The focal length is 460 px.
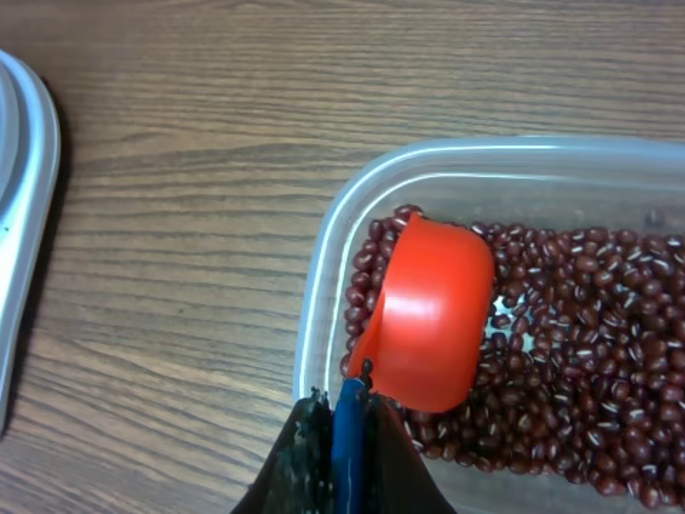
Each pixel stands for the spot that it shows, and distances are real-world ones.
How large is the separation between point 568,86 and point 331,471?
20.3 centimetres

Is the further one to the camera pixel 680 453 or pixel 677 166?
pixel 680 453

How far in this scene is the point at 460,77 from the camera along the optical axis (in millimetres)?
222

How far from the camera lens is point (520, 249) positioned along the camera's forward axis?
168mm

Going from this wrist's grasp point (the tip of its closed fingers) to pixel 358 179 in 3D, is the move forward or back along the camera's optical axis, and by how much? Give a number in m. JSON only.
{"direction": "forward", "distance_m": 0.049}

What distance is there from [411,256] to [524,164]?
0.142ft

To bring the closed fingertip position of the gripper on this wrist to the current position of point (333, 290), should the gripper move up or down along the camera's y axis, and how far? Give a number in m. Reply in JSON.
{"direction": "up", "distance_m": 0.024}

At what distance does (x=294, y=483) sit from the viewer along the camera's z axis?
0.201 ft

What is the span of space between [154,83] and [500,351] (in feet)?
0.779

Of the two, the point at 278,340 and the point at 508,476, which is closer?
the point at 508,476

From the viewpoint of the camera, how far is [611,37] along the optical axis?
0.679ft

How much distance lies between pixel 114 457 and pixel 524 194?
0.743 feet

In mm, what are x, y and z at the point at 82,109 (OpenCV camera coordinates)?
(-156, -89, 282)

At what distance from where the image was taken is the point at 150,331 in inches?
9.49

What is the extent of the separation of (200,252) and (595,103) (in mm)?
202

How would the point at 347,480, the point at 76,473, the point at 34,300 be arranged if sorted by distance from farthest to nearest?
the point at 34,300
the point at 76,473
the point at 347,480

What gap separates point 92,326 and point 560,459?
0.231 meters

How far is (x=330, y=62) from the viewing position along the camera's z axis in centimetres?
24.3

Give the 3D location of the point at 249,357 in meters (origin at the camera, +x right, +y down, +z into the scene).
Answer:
(-0.045, 0.048, 0.225)

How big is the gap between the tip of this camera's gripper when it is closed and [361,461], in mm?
19

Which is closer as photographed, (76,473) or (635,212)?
(635,212)

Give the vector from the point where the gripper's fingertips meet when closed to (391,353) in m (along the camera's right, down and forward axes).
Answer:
(0.012, -0.006, 0.043)

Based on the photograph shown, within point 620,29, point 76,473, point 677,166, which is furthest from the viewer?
point 76,473

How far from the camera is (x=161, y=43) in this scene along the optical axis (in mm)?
275

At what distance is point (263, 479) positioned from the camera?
63mm

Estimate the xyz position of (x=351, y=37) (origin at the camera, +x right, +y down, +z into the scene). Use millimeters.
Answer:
(5, -115, 242)

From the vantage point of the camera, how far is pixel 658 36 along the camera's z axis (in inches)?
7.93
